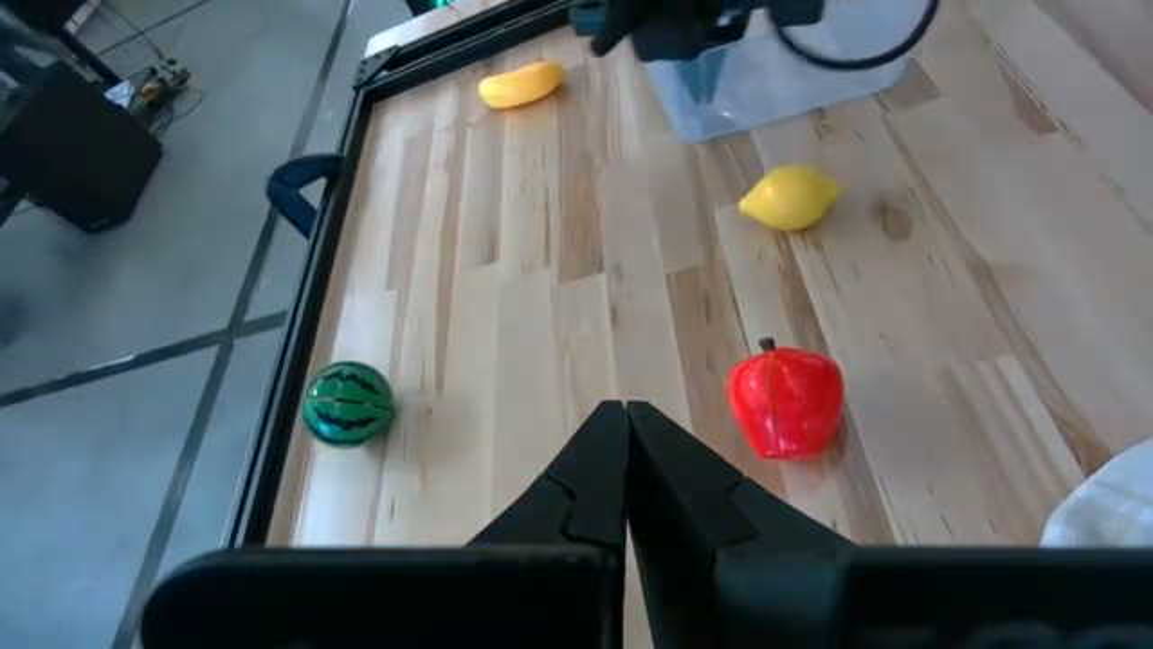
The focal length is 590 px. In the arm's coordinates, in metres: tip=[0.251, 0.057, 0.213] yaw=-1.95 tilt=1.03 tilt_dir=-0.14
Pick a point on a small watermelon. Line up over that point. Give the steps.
Small watermelon: pixel (350, 406)
Going straight down, the gripper lands at: (777, 630)
Offset right in the image: about -0.252 m
Offset up in the image: about 0.146 m
Image right, in the arm's axes = (cos(yaw), sin(yaw)) = (cos(-1.95), sin(-1.95)) = (-0.370, -0.929)
Image up, in the arm's axes = (-sin(yaw), cos(yaw)) = (0.929, -0.370)
Move = offset right * image right + offset up * image up = -0.252 * (-0.370, -0.929) + 0.146 * (0.929, -0.370) = (0.229, 0.180) m
Goal = tip + move = (0.251, 0.057) + (0.229, 0.180) = (0.480, 0.237) m
Distance to move = sqrt(0.229^2 + 0.180^2) = 0.291 m
Already lined up (within 0.02 m)? 0.291 >= 0.02, so no
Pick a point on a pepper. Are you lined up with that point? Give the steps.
Pepper: pixel (786, 384)
Going straight down, the gripper lands at: (777, 630)
Offset right in the image: about 0.030 m
Offset up in the image: about 0.106 m
Image right, in the arm's axes = (cos(yaw), sin(yaw)) = (cos(-1.95), sin(-1.95)) = (-0.370, -0.929)
Image up, in the arm's axes = (-sin(yaw), cos(yaw)) = (0.929, -0.370)
Move = offset right * image right + offset up * image up = 0.030 * (-0.370, -0.929) + 0.106 * (0.929, -0.370) = (0.087, -0.067) m
Goal = tip + move = (0.251, 0.057) + (0.087, -0.067) = (0.338, -0.010) m
Distance to move = sqrt(0.087^2 + (-0.067)^2) = 0.110 m
Lined up (within 0.02 m)? 0.110 >= 0.02, so no
